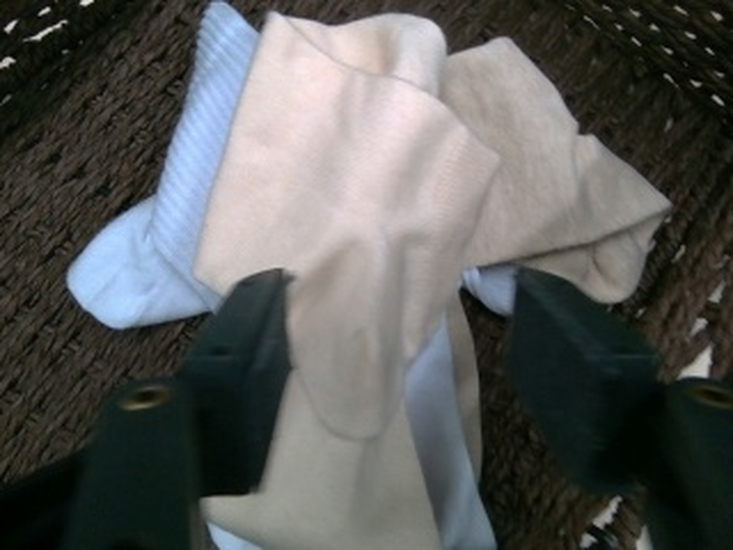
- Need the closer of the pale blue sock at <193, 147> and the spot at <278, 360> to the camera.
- The spot at <278, 360>.
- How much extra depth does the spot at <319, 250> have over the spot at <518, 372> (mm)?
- Roughly 45 mm.
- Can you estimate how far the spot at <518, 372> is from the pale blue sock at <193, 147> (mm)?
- Roughly 125 mm.
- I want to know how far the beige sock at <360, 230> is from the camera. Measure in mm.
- Roughly 143 mm.
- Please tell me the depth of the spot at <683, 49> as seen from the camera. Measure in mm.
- Roughly 206 mm.
